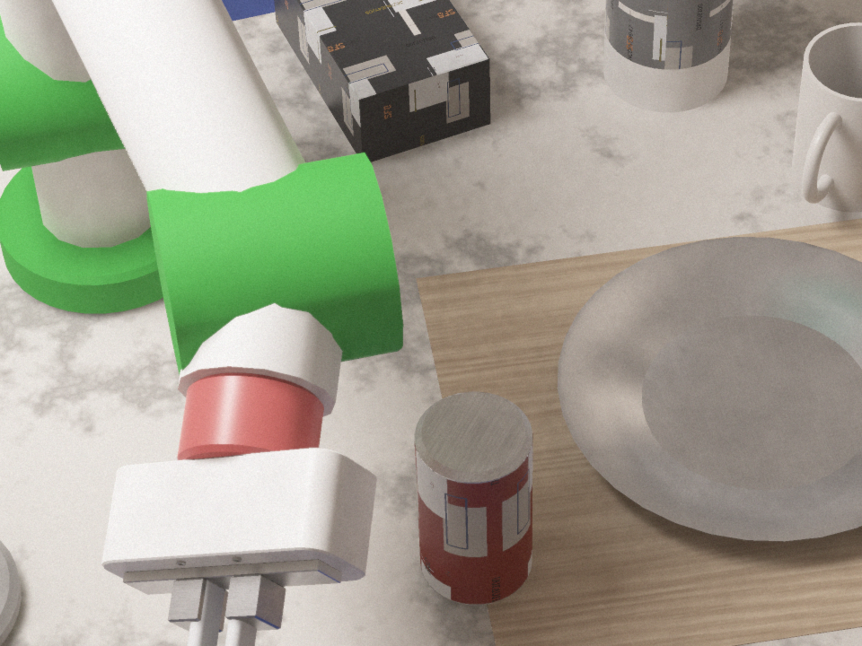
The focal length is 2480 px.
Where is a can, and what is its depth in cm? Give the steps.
Location: (474, 497)
Opposite edges: (417, 498), (532, 498)
Span in the image = 532 - 417 = 115 px
Actual span ~ 6.4 cm
Distance from the camera = focal length * actual span / span in the image = 2480 * 6.4 / 115 = 138.0 cm
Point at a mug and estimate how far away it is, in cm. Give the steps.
Location: (831, 120)
Opposite edges: (826, 30), (826, 206)
Span in the image = 206 - 30 = 176 px
Actual span ~ 11.8 cm
Distance from the camera = focal length * actual span / span in the image = 2480 * 11.8 / 176 = 166.3 cm
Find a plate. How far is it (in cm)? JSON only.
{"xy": [725, 387], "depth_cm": 155.2}
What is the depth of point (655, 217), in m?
1.661
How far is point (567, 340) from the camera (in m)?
1.557
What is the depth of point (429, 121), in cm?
170.0
